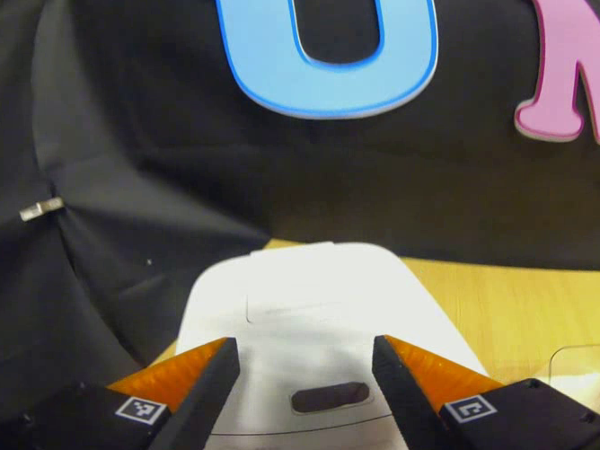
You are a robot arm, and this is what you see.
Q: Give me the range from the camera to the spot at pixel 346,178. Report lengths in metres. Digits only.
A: 0.45
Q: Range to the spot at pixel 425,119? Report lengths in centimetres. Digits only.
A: 33
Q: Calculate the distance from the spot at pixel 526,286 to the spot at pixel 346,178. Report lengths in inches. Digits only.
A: 18
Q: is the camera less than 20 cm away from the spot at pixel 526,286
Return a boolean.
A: false
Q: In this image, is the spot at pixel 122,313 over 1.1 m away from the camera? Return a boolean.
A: false
